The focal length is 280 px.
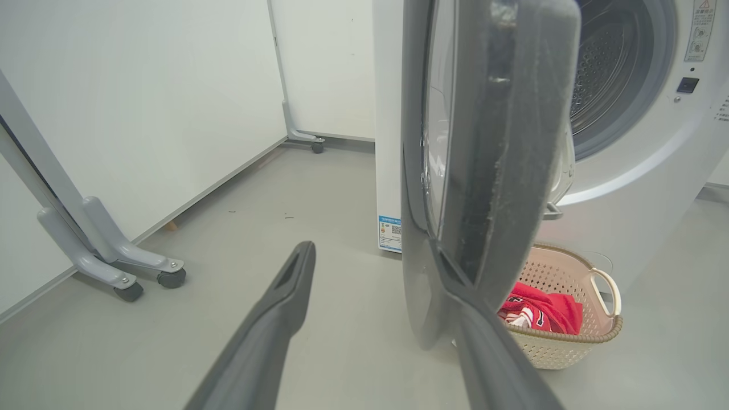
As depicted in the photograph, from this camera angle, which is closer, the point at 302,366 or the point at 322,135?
the point at 302,366

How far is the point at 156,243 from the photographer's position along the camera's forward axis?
803 millimetres

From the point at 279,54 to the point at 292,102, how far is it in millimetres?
196

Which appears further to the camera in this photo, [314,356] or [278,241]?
[278,241]

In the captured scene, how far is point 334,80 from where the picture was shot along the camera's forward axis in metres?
1.11

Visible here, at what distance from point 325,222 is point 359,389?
19.90 inches

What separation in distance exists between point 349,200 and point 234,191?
442mm

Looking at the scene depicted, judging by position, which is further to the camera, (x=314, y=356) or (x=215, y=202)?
(x=215, y=202)

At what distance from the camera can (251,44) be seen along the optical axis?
100.1 centimetres

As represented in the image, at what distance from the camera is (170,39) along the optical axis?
29.56 inches

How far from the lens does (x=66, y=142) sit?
1.989 feet

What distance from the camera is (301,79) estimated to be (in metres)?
1.16

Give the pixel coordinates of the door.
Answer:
[490, 142]

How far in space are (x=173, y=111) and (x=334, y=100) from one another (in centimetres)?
59.1

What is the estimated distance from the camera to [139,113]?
736 mm

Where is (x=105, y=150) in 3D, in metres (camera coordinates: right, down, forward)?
(-0.669, -0.176, 0.683)

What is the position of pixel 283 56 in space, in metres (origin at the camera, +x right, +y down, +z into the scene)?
(-0.338, -0.667, 1.123)

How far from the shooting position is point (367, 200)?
0.99 metres
